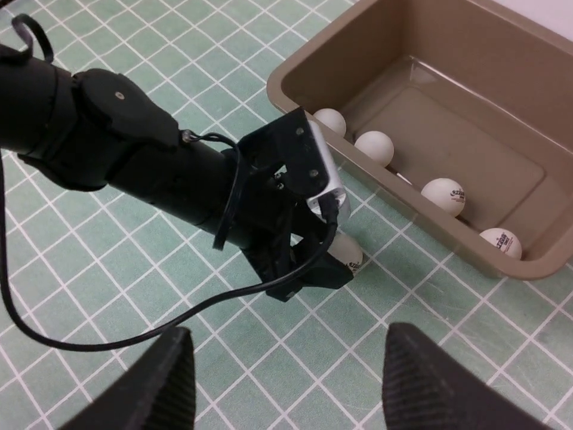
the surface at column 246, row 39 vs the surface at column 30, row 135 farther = The surface at column 246, row 39
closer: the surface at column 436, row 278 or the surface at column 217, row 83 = The surface at column 436, row 278
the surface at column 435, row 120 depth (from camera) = 0.60 m
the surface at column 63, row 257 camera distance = 0.56 m
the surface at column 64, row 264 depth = 0.55 m
